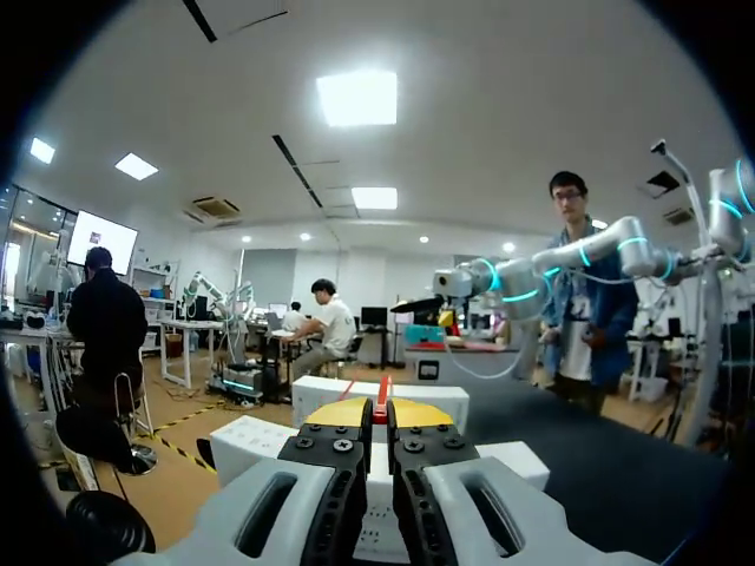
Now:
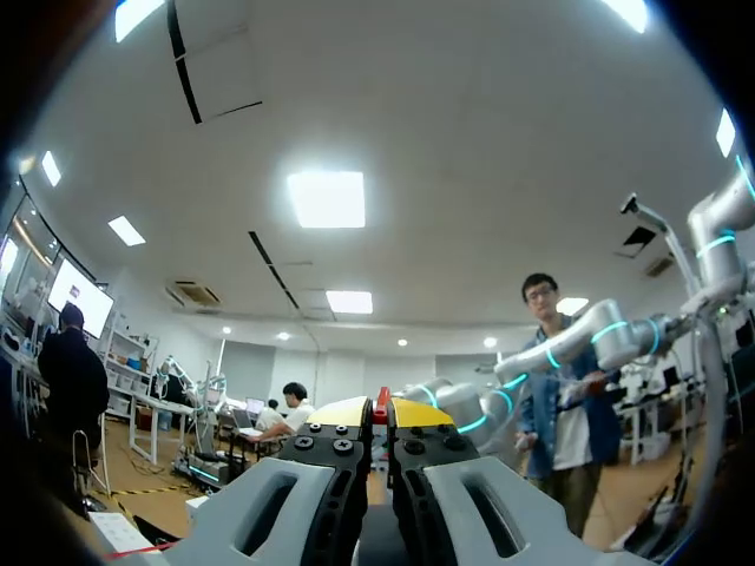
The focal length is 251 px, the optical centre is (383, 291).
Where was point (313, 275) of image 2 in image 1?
[338, 173]
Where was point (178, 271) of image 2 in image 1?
[196, 191]
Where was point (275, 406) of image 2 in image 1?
[298, 308]
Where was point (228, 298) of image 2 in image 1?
[248, 207]
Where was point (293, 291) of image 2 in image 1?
[317, 191]
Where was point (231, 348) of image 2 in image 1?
[252, 256]
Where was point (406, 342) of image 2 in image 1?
[428, 239]
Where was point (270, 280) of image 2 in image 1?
[294, 181]
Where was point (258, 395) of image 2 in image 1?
[281, 299]
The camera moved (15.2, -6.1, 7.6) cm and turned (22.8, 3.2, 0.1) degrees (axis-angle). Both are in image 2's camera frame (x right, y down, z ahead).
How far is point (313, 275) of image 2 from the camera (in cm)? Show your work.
In image 1: (338, 173)
Lens distortion: too large to triangulate
Estimated depth ≈ 291.7 cm
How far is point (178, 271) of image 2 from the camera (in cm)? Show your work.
In image 1: (196, 191)
Lens distortion: too large to triangulate
Estimated depth ≈ 277.1 cm
